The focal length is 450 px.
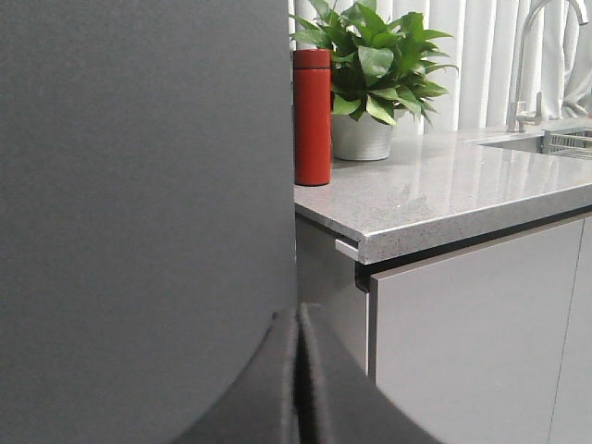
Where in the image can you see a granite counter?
[444,190]

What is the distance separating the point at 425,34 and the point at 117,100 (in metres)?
0.920

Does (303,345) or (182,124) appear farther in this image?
(182,124)

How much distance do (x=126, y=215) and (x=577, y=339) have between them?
100.3cm

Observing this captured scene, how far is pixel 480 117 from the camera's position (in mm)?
1737

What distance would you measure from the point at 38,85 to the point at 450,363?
73.3 cm

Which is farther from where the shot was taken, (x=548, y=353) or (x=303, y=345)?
(x=548, y=353)

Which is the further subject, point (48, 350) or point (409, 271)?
point (409, 271)

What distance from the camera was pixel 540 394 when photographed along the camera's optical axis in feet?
3.207

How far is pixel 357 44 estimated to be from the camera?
107.3cm

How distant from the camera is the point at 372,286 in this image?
0.663 m

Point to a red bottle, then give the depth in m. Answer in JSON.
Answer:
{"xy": [312, 115], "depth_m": 0.856}

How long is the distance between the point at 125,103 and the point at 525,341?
851 mm

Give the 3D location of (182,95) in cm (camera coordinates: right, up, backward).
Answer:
(-10.8, 11.3, -44.7)

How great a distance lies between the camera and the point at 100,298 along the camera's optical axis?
1.385 feet

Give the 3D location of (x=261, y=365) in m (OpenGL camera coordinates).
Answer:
(-0.006, -0.028, -0.082)

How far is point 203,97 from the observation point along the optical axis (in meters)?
0.461

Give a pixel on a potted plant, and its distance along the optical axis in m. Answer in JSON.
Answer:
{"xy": [370, 65], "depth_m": 0.995}

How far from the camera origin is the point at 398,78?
109.7 centimetres

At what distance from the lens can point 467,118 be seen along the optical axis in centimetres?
171.8
